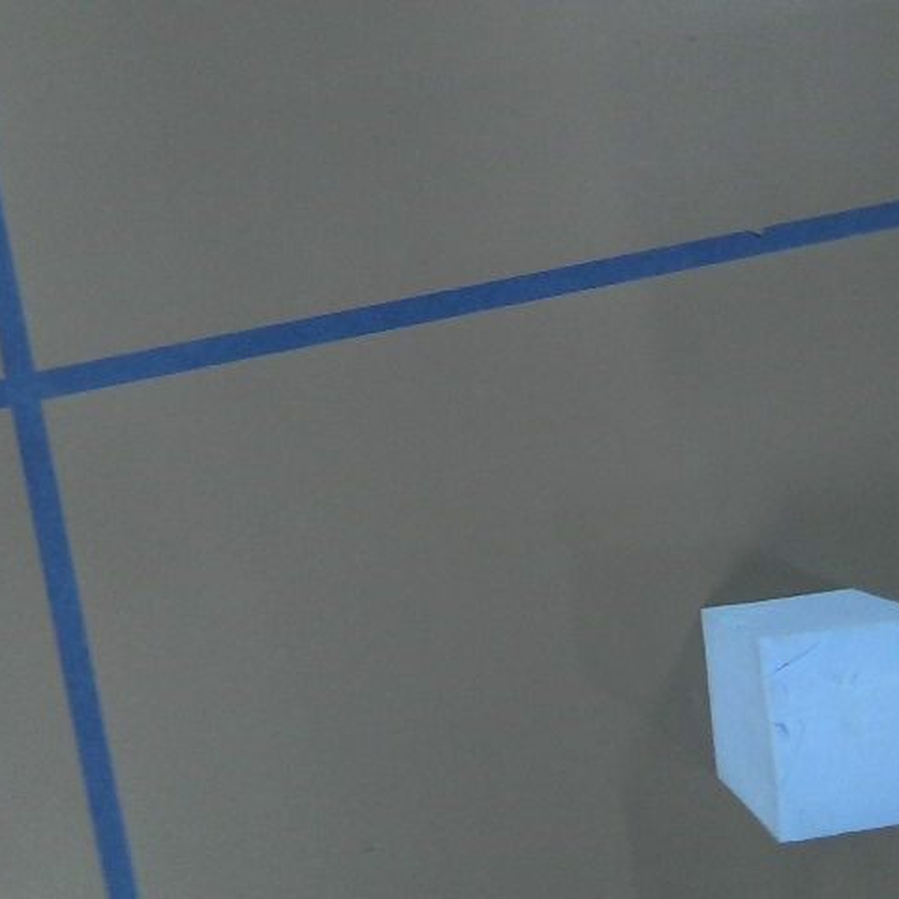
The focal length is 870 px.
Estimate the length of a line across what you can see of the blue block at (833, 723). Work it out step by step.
Physical span: about 8.0 cm
Edges: (821, 594), (844, 830)
Span in pixels = sqrt((844 - 821)^2 + (830 - 594)^2) = 237 px
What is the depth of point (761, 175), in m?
0.329
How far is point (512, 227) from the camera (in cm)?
31.9
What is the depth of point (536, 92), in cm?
32.1
